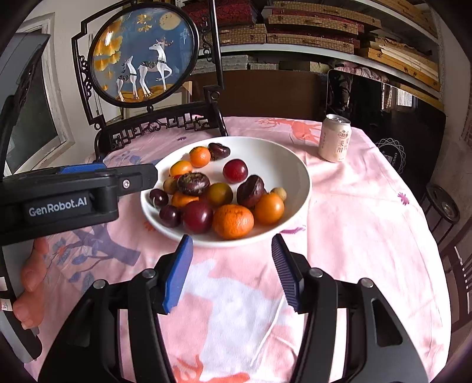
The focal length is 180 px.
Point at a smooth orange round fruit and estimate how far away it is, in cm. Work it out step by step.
Location: (233, 221)
Edges: (212, 221), (253, 221)
Span in pixels = 253 - 212 = 41 px
Real span ≈ 4.4 cm
Depth = focal length × real span / span in pixels = 180 × 4.4 / 41 = 19.3 cm
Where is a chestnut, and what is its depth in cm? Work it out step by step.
Location: (191, 184)
Edges: (177, 184), (209, 184)
Span in pixels = 209 - 177 = 32 px
Real span ≈ 4.1 cm
Depth = focal length × real span / span in pixels = 180 × 4.1 / 32 = 23.1 cm
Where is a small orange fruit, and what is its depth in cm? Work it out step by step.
Location: (200, 156)
Edges: (189, 158), (210, 155)
Span in pixels = √((210 - 189)² + (158 - 155)²) = 21 px
Real span ≈ 3.8 cm
Depth = focal length × real span / span in pixels = 180 × 3.8 / 21 = 32.6 cm
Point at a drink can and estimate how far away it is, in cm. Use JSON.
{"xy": [336, 130], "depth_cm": 29.1}
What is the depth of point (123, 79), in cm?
33.4
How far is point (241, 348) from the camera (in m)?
0.12
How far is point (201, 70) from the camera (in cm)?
101.1
